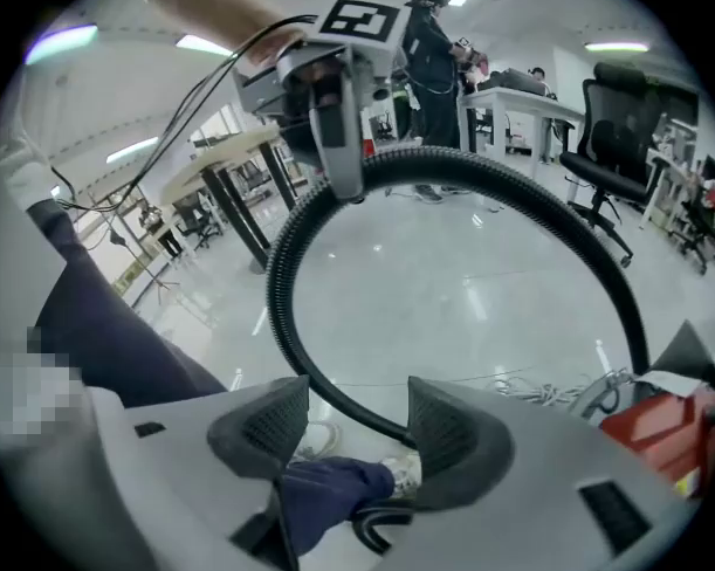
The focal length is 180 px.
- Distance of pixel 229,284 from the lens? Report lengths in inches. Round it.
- About 45 inches
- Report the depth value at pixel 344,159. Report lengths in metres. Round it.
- About 0.12 metres
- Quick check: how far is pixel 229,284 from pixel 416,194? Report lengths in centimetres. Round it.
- About 165 centimetres
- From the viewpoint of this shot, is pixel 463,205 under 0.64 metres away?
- Nope
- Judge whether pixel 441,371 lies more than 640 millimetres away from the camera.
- Nope
